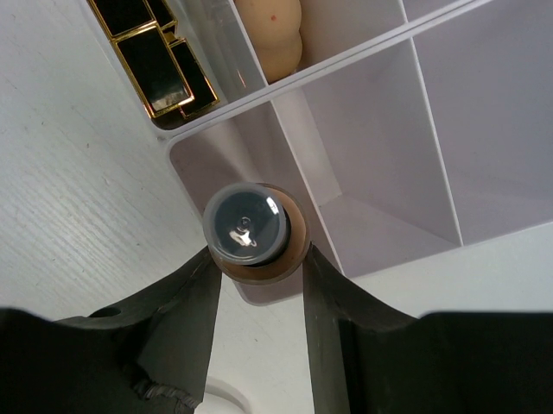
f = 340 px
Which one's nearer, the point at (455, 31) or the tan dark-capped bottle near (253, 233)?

tan dark-capped bottle near (253, 233)

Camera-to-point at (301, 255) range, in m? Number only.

0.121

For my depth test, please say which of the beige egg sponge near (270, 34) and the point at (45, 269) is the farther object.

point at (45, 269)

